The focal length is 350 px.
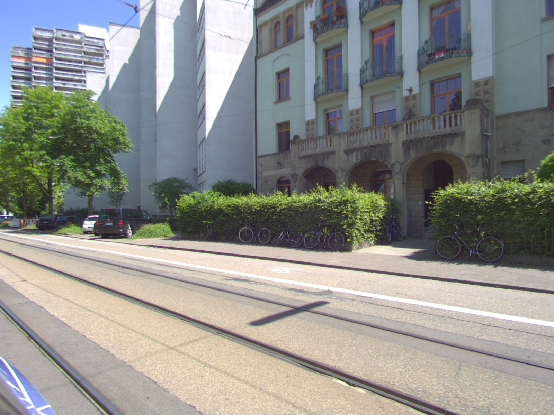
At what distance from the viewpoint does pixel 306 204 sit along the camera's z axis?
13727 millimetres

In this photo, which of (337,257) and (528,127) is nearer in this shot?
(337,257)

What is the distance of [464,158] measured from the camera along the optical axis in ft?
48.0

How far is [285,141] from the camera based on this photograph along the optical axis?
76.0ft

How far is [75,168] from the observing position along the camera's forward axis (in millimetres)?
28760

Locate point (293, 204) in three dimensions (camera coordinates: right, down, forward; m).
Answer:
(0.69, -0.10, 14.14)

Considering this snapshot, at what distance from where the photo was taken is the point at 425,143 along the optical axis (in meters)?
14.2

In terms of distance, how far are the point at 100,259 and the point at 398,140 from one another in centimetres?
1259

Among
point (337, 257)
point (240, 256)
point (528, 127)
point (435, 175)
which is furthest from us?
point (435, 175)

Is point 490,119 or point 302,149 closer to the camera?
point 490,119

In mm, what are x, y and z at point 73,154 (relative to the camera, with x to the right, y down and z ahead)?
(-18387, -4700, 31914)

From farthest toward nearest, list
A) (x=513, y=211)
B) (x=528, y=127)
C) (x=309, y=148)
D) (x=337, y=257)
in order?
(x=309, y=148) > (x=528, y=127) > (x=337, y=257) > (x=513, y=211)

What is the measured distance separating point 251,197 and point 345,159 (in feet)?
16.6

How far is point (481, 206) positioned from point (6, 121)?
4490 cm

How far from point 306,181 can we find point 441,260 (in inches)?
474

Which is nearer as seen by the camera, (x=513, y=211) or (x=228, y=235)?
(x=513, y=211)

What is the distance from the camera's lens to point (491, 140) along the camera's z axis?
13937 millimetres

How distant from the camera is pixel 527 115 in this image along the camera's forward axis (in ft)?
44.1

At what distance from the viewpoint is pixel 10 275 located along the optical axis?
8.70 metres

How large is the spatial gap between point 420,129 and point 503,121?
339 centimetres

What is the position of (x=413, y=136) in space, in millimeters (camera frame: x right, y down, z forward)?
(5908, -2974, 14700)

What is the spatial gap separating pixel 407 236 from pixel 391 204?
162 centimetres

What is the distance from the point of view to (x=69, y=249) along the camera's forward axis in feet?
50.3
